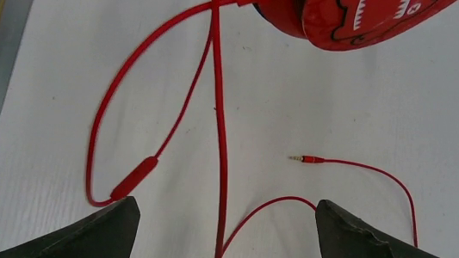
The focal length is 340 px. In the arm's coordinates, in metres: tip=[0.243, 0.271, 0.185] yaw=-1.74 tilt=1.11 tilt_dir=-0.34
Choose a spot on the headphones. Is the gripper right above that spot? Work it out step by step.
Headphones: pixel (340, 3)
Where the gripper would land: (175, 222)
Error right in the image ≈ 0.029 m
Error up in the image ≈ 0.074 m
Image right, in the arm's axes = (cos(yaw), sin(yaw)) = (cos(-1.74), sin(-1.74)) = (-0.168, -0.986)
Image up, in the arm's axes = (-sin(yaw), cos(yaw)) = (0.986, -0.168)
Move = error right · image right + error up · image up = 0.029 · (-0.168, -0.986) + 0.074 · (0.986, -0.168) = (0.068, -0.041) m
New position = tip + move = (0.243, 0.271) + (0.068, -0.041) = (0.311, 0.230) m
Distance to move = √(0.068² + (-0.041)²) = 0.079 m
Lined up (within 0.02 m)? 0.079 ≥ 0.02, so no
